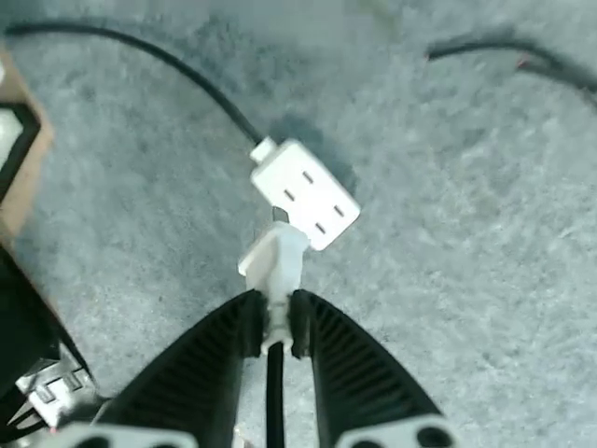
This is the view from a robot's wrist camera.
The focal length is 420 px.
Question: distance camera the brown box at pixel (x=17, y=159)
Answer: Approximately 197 millimeters.

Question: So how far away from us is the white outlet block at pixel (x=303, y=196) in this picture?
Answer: Approximately 196 millimeters.

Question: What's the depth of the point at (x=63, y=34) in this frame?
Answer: Approximately 190 millimeters.

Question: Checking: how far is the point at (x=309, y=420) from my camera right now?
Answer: Approximately 249 millimeters.

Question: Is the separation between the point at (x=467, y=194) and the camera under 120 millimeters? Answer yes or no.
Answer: No.

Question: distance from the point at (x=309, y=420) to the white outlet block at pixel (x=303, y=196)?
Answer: Approximately 139 millimeters.

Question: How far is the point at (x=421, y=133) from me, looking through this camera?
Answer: Approximately 211 millimeters.

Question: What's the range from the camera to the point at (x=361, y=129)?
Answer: Approximately 209 millimeters.

